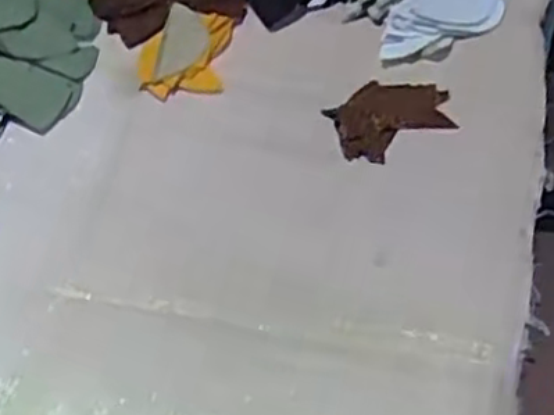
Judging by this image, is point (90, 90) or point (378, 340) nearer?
point (378, 340)

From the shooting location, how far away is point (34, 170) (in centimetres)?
77.6

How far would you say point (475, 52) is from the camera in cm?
86.6

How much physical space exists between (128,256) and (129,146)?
0.394ft

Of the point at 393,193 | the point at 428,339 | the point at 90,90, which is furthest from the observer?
the point at 90,90

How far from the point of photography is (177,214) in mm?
740

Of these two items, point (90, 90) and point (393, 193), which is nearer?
point (393, 193)

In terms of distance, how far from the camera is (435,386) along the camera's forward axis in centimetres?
64.7

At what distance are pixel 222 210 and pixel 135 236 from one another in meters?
0.074

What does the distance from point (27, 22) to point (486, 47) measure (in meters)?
0.441

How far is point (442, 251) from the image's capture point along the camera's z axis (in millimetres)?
727

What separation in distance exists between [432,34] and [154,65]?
261 mm

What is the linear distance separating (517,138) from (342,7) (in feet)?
0.712

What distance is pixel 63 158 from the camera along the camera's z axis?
788 millimetres

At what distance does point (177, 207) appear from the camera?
2.442 ft

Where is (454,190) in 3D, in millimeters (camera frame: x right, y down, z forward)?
(146, -14, 763)

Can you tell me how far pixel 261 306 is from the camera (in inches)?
27.30

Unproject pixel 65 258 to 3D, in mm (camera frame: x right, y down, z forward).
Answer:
(-165, 40, 711)

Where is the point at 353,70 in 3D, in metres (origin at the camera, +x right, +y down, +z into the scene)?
(0.070, -0.126, 0.839)

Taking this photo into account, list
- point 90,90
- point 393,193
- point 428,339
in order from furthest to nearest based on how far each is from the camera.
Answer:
1. point 90,90
2. point 393,193
3. point 428,339

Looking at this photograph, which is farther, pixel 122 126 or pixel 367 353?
pixel 122 126

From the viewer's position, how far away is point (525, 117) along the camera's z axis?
79.9 cm

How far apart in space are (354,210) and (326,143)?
7.4 cm
